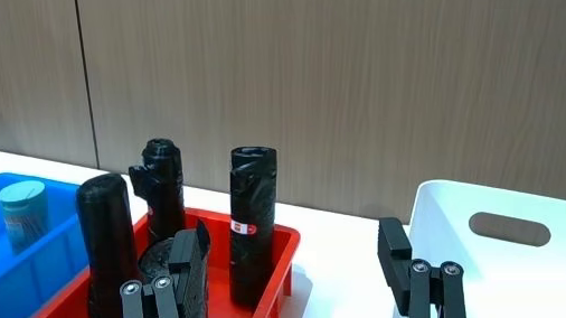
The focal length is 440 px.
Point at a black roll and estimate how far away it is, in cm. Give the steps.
Pixel: (252, 162)
Edges: (253, 147), (253, 305)
Size in the image = 305 - 147 = 158 px
Physical size ≈ 16.2 cm
Depth = focal length · physical size / size in the image = 440 · 16.2 / 158 = 45.1 cm
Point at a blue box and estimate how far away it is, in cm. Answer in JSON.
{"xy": [18, 282], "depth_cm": 42.0}
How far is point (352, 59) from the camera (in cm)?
56.4
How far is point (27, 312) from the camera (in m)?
0.437
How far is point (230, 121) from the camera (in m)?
0.645
